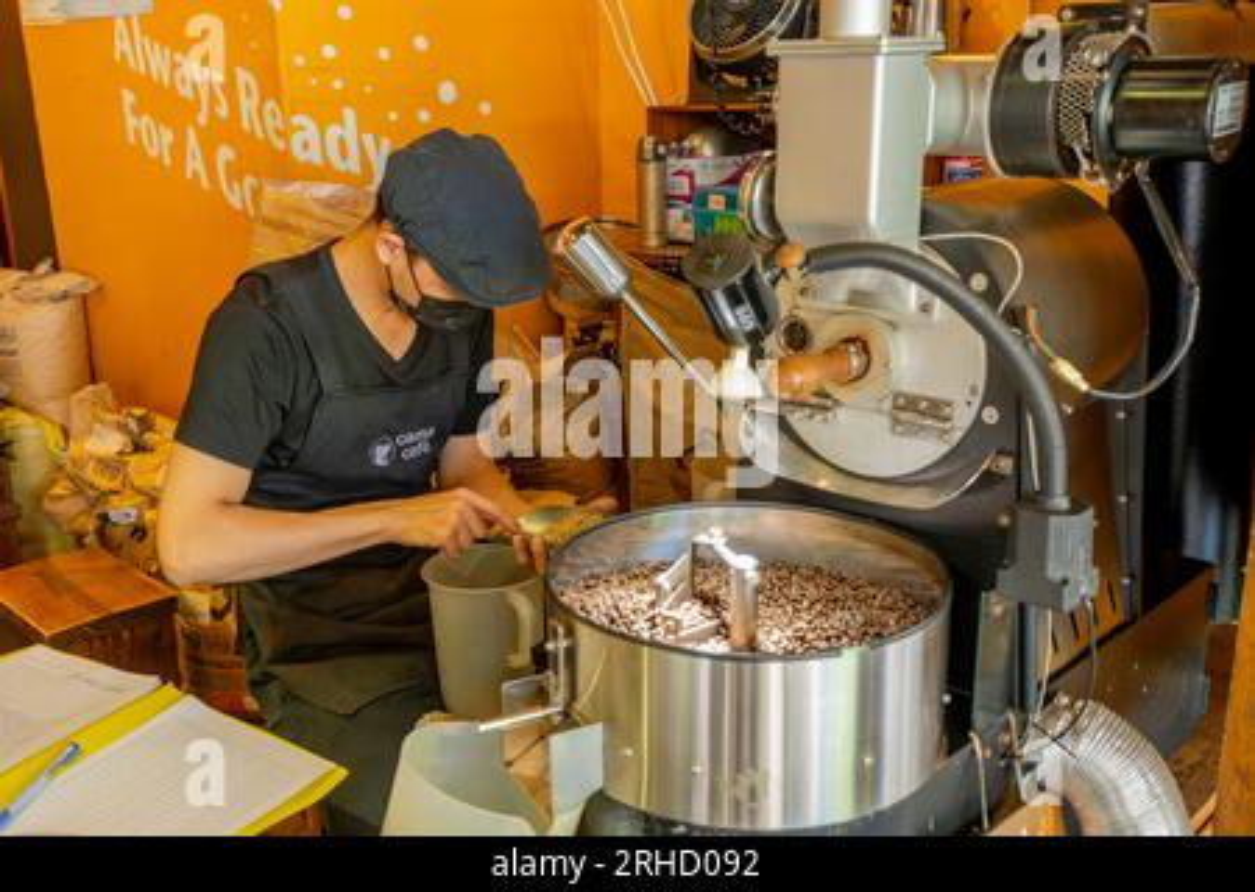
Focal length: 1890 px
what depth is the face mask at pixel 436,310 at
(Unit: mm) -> It's about 2842 millimetres away.
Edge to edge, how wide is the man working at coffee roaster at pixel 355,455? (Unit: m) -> About 0.512 metres across.
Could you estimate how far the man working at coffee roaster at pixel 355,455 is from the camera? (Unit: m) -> The depth is 2.961 metres.
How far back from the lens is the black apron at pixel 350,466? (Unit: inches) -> Looks like 116.8 inches.
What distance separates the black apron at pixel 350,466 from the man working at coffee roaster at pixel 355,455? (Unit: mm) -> Somewhere around 21 millimetres.
